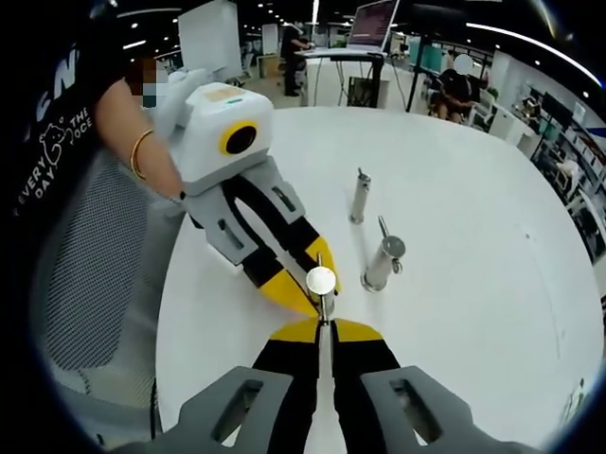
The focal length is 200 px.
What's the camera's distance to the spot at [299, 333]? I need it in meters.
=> about 0.091 meters
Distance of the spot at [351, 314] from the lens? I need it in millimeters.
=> about 172 millimeters
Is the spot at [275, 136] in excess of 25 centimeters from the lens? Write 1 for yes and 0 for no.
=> 1
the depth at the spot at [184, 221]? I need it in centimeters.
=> about 24.0 centimeters
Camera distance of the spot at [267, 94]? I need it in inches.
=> about 118.0 inches
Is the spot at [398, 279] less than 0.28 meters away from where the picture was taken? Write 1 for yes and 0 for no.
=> 1
